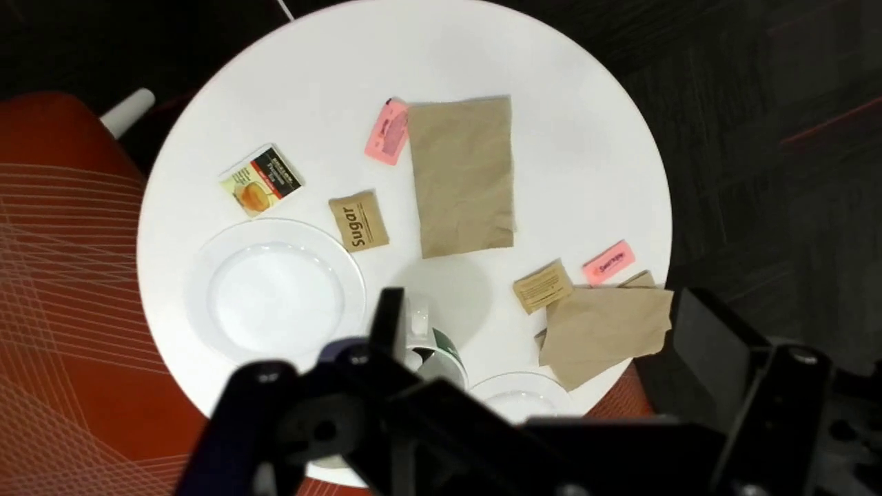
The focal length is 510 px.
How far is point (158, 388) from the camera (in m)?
0.879
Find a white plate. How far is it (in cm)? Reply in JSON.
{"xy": [277, 284], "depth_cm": 54.3}
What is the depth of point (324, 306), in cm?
56.2
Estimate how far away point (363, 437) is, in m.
0.118
